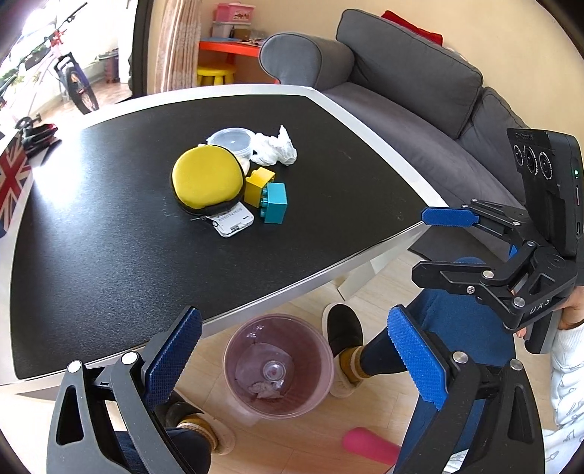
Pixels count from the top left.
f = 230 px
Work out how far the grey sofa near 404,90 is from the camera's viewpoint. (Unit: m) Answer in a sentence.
From where the picture was taken, the grey sofa near 404,90 is about 0.856 metres away.
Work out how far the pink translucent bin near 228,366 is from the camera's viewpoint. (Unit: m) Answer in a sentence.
From where the picture was taken, the pink translucent bin near 228,366 is about 0.354 metres away.
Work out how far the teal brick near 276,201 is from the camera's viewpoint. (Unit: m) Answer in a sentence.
From where the picture was taken, the teal brick near 276,201 is about 0.222 metres away.
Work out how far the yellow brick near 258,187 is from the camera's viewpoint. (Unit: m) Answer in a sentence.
From where the picture was taken, the yellow brick near 258,187 is about 0.230 metres away.
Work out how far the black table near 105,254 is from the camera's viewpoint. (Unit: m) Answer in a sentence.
From where the picture was taken, the black table near 105,254 is about 0.172 metres away.
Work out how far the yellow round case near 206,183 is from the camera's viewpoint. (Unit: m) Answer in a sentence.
From where the picture was taken, the yellow round case near 206,183 is about 0.200 metres away.
